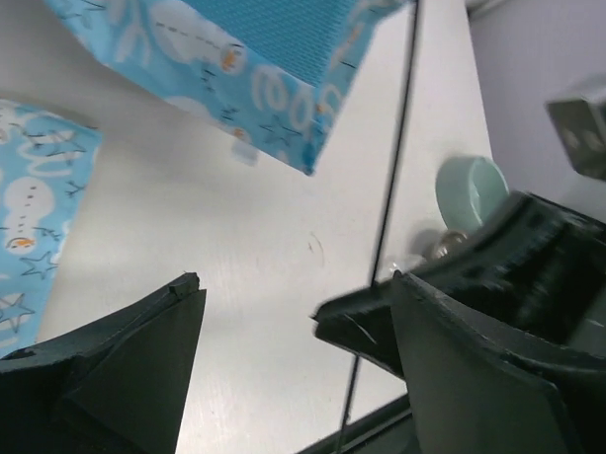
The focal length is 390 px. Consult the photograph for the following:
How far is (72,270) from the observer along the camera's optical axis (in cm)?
33.2

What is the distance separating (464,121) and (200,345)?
635mm

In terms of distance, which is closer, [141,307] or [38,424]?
[38,424]

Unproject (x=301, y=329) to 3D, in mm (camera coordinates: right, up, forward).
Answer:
(-2, -123, 464)

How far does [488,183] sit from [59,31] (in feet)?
2.204

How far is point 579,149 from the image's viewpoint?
185 millimetres

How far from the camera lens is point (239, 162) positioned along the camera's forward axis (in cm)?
44.4

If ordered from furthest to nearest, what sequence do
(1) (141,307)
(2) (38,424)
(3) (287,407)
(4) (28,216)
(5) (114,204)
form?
(3) (287,407) → (5) (114,204) → (4) (28,216) → (1) (141,307) → (2) (38,424)

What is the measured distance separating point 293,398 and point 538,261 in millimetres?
360

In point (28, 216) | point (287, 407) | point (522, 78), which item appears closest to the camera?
point (28, 216)

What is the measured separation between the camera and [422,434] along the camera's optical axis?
0.112 metres

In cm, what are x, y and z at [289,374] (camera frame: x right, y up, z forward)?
(-1.6, -17.2, 44.7)

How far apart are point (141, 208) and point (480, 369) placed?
1.166 feet

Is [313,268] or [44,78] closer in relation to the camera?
[44,78]

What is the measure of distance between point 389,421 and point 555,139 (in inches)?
25.04

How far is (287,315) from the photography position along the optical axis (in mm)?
455

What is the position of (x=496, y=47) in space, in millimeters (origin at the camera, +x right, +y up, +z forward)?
(423, 391, 848)

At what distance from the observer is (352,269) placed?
525mm

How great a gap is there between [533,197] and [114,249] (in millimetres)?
332

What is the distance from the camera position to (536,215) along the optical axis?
16.9 centimetres

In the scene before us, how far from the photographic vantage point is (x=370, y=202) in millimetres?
562

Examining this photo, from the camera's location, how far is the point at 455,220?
0.652 meters

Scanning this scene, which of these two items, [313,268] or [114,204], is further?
[313,268]
